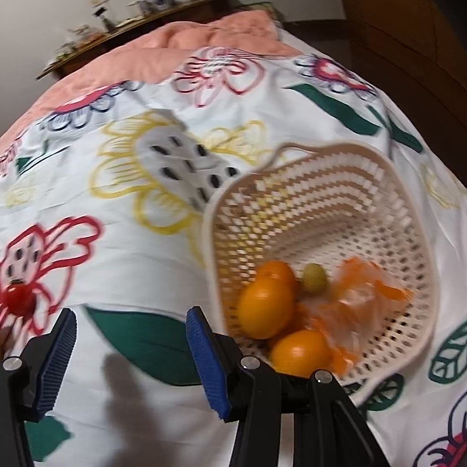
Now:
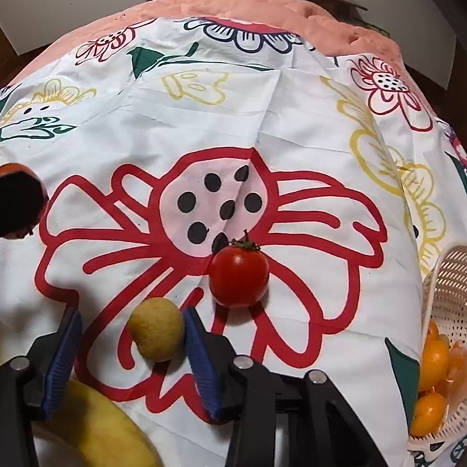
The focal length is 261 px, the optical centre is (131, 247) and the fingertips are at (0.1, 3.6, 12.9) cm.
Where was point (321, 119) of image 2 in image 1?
[79, 173]
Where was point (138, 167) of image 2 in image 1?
out of view
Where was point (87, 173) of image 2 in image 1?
out of view
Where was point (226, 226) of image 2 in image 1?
[24, 276]
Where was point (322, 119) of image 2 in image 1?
[80, 173]
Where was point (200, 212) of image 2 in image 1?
[15, 273]
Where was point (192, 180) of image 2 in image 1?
[11, 257]
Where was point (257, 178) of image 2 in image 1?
[37, 240]
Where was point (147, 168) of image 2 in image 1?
out of view
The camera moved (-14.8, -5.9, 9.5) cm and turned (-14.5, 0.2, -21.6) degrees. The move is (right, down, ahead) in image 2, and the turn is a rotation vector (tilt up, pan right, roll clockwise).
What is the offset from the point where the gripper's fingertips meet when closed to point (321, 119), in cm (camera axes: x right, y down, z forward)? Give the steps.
Match in image 1: (79, 173)
Lens distortion: too large to triangulate
Depth ≈ 13.3 cm
Right of the camera ≈ 13.7 cm
Down from the camera ≈ -9.2 cm
From the fingertips = (right, down, depth) − fingertips = (13.7, -9.2, 13.3) − (0.1, 3.6, 12.9) = (13.6, -12.8, 0.4) cm
Is that point where the fingertips would close? no
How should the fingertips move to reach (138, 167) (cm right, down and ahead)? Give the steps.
Match in image 1: out of view, so can't triangulate
Depth ≈ 16.2 cm
Right of the camera = (x − centre x) × depth / focal length = (138 − 131) × 16.2 / 261 = 0.4 cm
Down from the camera = (y − centre y) × depth / focal length = (167 − 247) × 16.2 / 261 = -5.0 cm
From the fingertips = (right, down, depth) − fingertips = (0.4, -5.0, 16.2) − (0.1, 3.6, 12.9) = (0.3, -8.6, 3.3) cm
Is that point where the fingertips would close? no
